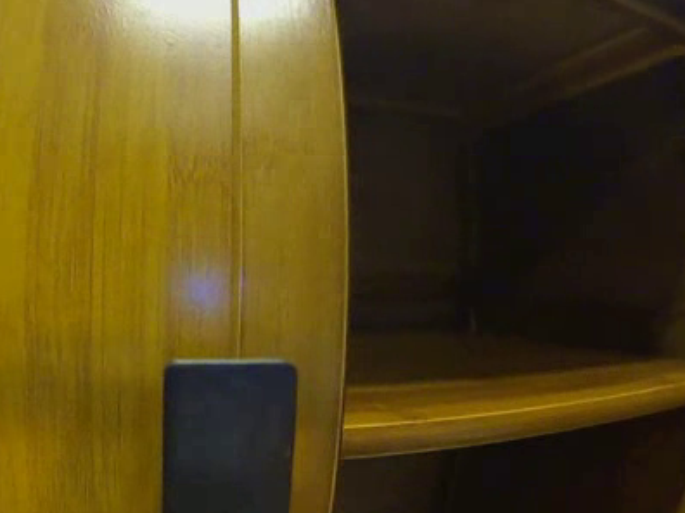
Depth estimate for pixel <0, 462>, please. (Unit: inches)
5.8 inches
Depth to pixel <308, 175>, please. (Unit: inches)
7.1 inches
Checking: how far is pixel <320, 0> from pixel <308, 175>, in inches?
3.0 inches
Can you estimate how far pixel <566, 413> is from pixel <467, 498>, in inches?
17.0 inches
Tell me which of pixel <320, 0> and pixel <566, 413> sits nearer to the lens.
Pixel <320, 0>
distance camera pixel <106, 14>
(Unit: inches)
6.3 inches
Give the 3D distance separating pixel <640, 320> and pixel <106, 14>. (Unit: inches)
15.8 inches
